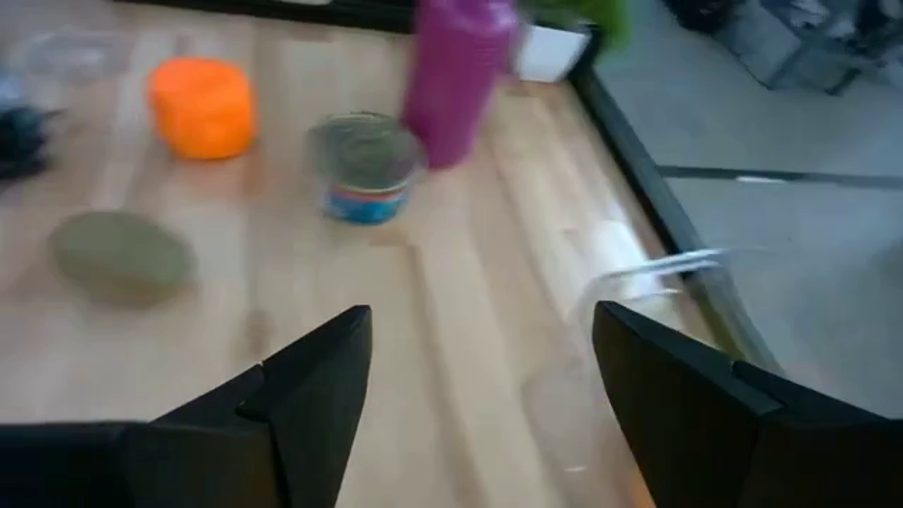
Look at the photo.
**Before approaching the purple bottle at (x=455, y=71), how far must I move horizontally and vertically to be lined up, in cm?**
0.7 cm left and 6.0 cm up, then it's aligned.

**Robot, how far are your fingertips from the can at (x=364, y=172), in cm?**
I estimate 24.2 cm.

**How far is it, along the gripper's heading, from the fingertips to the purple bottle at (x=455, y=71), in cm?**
I'd say 25.6 cm.

